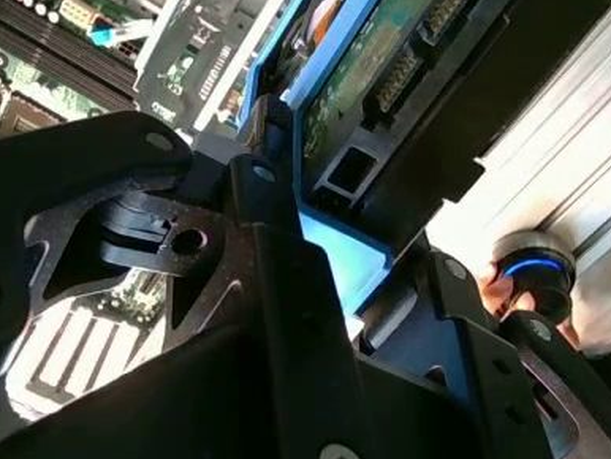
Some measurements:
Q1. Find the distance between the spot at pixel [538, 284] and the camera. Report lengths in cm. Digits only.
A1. 47.2

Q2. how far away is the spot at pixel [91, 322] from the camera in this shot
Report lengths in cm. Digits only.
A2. 52.6

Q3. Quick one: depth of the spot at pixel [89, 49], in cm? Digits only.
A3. 41.2

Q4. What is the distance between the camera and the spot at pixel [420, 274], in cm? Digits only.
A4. 13.1

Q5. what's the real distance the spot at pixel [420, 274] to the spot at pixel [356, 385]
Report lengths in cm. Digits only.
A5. 5.6

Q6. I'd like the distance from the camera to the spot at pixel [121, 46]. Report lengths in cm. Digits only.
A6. 40.4

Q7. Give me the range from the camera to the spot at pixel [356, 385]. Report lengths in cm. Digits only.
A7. 7.9

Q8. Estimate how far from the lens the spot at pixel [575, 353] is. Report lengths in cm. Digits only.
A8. 12.1

